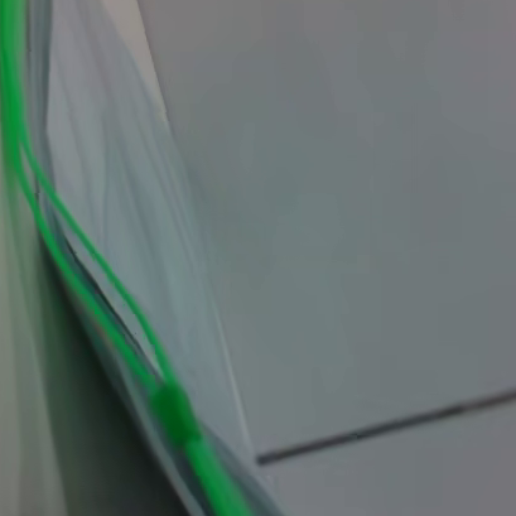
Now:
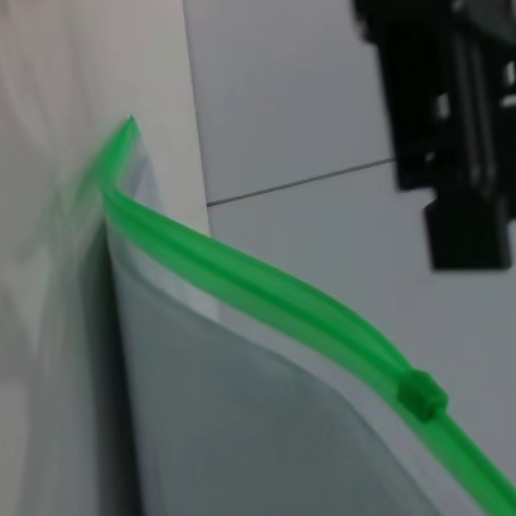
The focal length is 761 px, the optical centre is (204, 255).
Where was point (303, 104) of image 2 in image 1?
out of view
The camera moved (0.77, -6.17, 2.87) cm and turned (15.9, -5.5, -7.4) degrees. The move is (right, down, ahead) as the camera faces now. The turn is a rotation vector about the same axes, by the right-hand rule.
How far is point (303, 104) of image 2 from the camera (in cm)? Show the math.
Same point in image 1: out of view, so can't triangulate
Estimated depth ≈ 54.5 cm
